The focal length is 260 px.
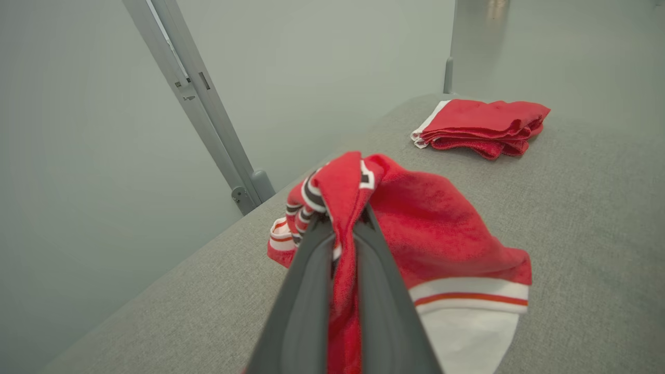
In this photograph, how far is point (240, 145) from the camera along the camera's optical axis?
1.992 ft

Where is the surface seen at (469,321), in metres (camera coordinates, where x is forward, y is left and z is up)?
(0.133, -0.074, -0.078)

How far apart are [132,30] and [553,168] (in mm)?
662

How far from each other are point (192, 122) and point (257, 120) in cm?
14.8

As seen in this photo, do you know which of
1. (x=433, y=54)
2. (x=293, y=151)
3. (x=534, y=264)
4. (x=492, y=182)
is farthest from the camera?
(x=433, y=54)

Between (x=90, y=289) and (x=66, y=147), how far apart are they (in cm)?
28.9

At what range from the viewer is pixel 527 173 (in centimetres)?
32.5

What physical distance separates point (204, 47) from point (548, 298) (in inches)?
24.62

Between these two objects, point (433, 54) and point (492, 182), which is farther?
point (433, 54)

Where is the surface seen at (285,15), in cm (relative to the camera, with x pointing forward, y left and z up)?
(56.8, 10.5, 36.8)

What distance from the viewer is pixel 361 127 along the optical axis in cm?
88.8

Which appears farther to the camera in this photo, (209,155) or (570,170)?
(209,155)

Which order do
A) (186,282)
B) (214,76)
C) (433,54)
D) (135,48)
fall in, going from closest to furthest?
1. (186,282)
2. (135,48)
3. (214,76)
4. (433,54)

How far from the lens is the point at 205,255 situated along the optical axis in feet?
1.077

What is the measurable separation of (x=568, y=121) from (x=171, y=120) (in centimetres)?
71.2

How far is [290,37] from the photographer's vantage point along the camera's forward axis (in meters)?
0.594

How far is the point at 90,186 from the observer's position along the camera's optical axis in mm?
427

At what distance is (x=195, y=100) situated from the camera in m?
0.505

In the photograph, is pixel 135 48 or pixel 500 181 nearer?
pixel 500 181

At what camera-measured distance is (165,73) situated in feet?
1.487

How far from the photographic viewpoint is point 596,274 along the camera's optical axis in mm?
219

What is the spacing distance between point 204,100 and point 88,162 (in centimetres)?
22.7

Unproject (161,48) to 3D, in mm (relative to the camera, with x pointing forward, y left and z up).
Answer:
(436, 300, 229)
